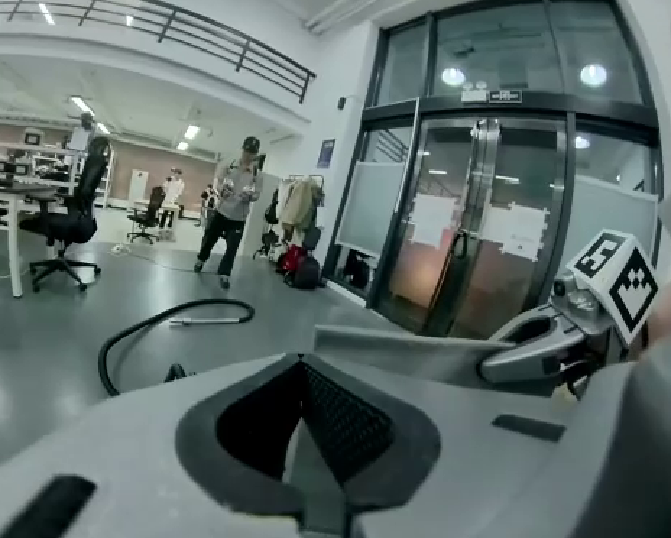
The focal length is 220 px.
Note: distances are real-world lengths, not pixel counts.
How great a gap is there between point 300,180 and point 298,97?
1973mm

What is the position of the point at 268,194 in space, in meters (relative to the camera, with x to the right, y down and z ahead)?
(-1.258, -1.420, 3.842)

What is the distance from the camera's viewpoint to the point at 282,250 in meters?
3.24

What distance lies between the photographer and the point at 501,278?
74.78 inches

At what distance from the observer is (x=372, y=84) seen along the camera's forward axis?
2.81 m

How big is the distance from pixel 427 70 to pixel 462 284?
2783mm

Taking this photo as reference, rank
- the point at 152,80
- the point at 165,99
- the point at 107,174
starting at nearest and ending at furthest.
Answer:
the point at 152,80, the point at 165,99, the point at 107,174

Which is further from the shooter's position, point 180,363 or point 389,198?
point 389,198

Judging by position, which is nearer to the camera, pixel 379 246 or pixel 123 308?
pixel 123 308

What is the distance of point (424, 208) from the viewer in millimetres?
2420

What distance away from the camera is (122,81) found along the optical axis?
5.135 feet

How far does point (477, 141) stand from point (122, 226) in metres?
6.74

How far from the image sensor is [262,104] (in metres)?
2.77

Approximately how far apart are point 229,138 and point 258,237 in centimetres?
312.4

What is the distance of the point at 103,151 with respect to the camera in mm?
950

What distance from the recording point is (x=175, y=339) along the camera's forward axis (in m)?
1.14

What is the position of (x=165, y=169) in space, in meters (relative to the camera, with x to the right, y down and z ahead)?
(-5.503, -3.224, 5.357)

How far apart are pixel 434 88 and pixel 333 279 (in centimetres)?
308.7

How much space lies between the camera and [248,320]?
1.70 metres

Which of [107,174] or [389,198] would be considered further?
[107,174]

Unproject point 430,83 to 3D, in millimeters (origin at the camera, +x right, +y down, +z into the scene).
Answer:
(1380, -2430, 2281)

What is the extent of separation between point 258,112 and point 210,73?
95.2cm

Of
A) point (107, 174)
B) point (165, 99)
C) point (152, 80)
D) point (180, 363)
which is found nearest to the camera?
point (180, 363)
